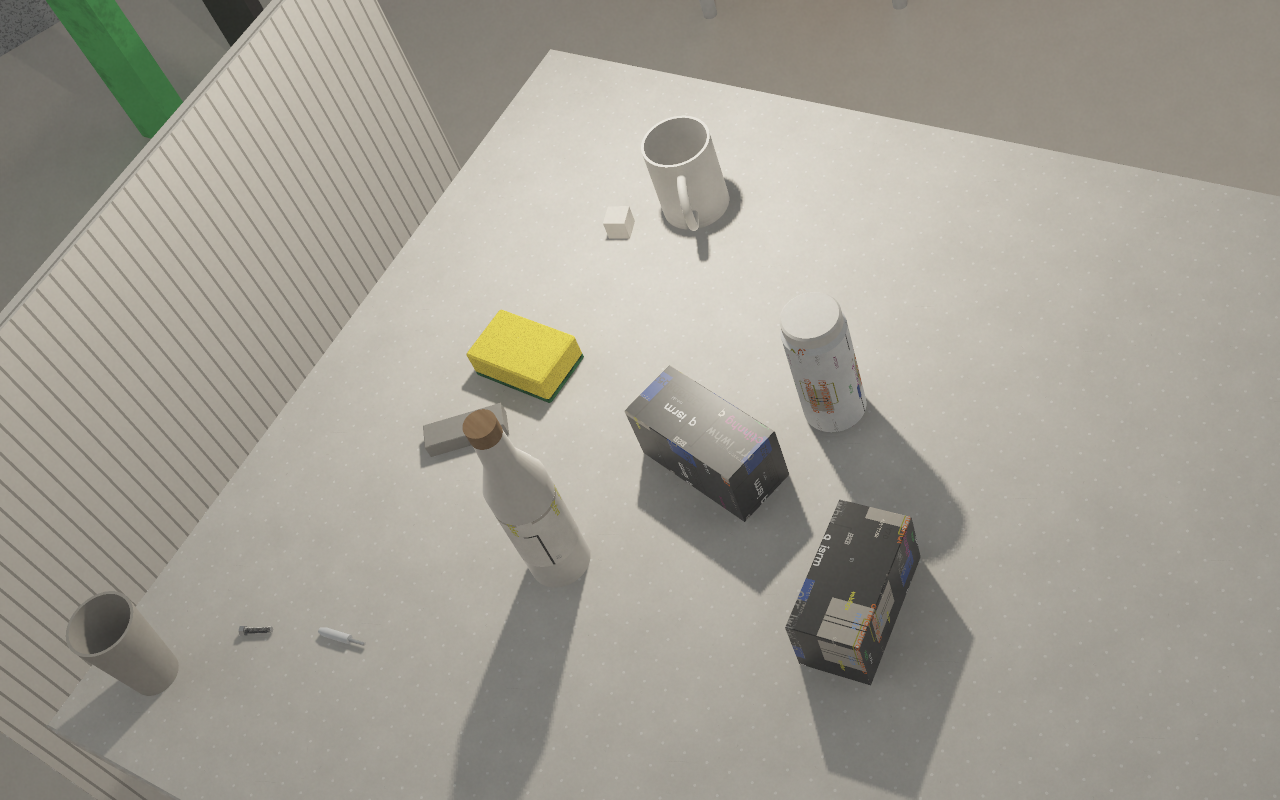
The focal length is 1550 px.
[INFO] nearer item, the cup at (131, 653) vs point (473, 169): the cup at (131, 653)
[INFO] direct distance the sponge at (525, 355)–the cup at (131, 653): 0.5 m
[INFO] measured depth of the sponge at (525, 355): 1.6 m
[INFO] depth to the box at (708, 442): 1.4 m
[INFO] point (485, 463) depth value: 1.3 m
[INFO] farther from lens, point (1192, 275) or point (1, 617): point (1, 617)
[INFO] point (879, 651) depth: 1.3 m
